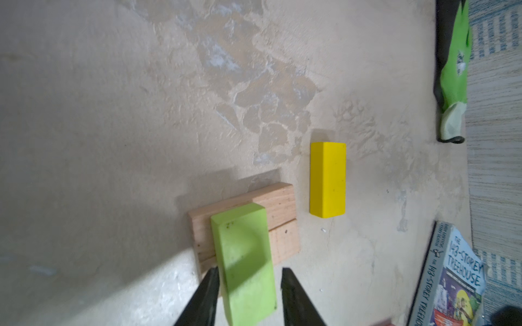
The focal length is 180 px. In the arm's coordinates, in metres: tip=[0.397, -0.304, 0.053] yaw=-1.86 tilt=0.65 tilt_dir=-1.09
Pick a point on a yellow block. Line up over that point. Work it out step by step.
Yellow block: at (327, 153)
Where the gripper would land: (243, 256)
Gap right in the image ≈ 0.087 m
Gap up in the image ≈ 0.052 m
Image right, in the arm's axes = (cos(yaw), sin(yaw)) = (cos(-1.86), sin(-1.86)) = (-0.285, -0.958)
Image up, in the arm's axes = (-sin(yaw), cos(yaw)) = (0.958, -0.285)
Move = gap right · image right + gap up · image up = 0.087 · (-0.285, -0.958) + 0.052 · (0.958, -0.285) = (0.025, -0.098) m
New position = tip + move = (0.397, -0.304) + (0.025, -0.098) = (0.422, -0.402) m
Distance to move = √(0.025² + (-0.098)²) = 0.101 m
Already lined up (within 0.02 m)? 0.101 ≥ 0.02, so no
